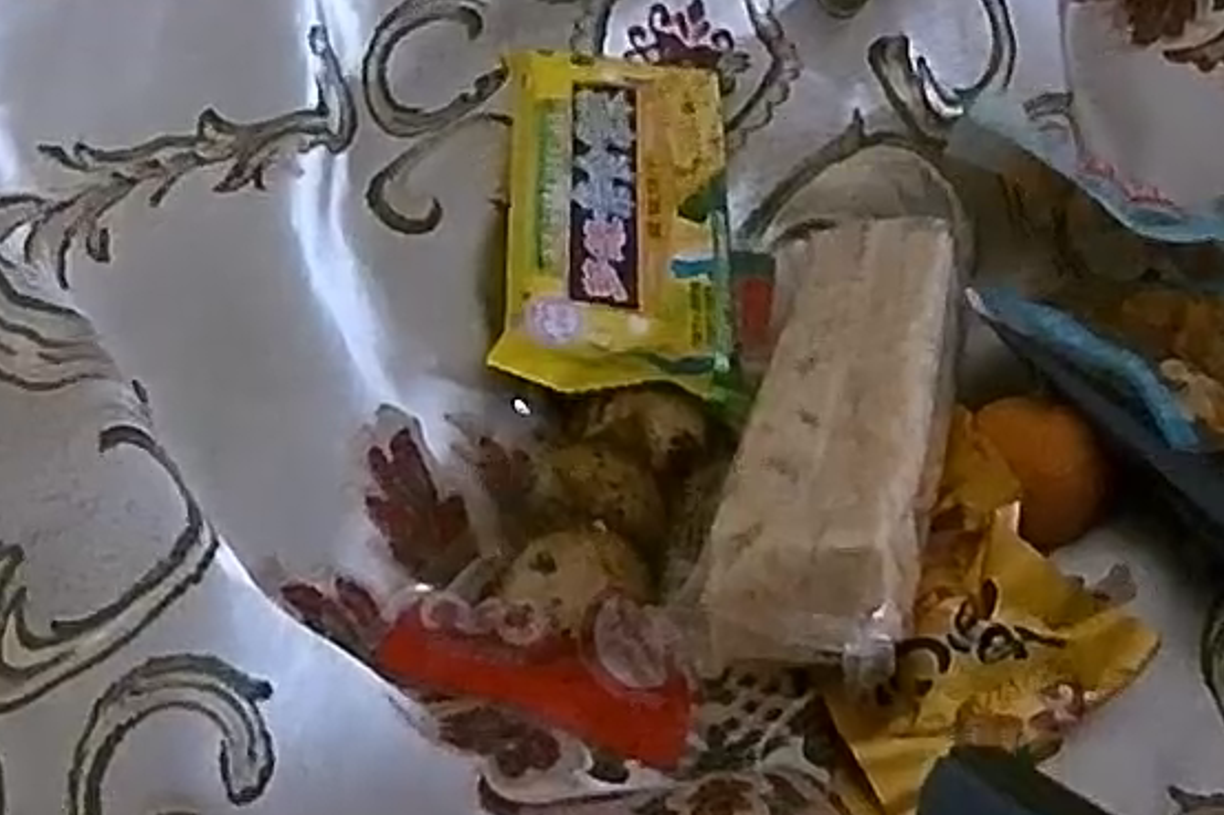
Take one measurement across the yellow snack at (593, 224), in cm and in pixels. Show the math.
True span ≈ 5.1 cm
Edge pixels: (507, 219), (725, 233)
Apparent span = √((725 - 507)² + (233 - 219)²) = 218 px
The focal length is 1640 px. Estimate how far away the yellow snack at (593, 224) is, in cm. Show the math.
Distance from the camera = focal length · true span / apparent span = 1640 · 5.1 / 218 = 38.4 cm
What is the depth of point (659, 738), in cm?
29.3
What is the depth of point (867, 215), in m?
0.400
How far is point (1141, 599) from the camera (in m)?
0.304
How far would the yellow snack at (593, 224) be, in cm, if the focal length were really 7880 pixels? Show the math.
Distance from the camera = focal length · true span / apparent span = 7880 · 5.1 / 218 = 184.3 cm
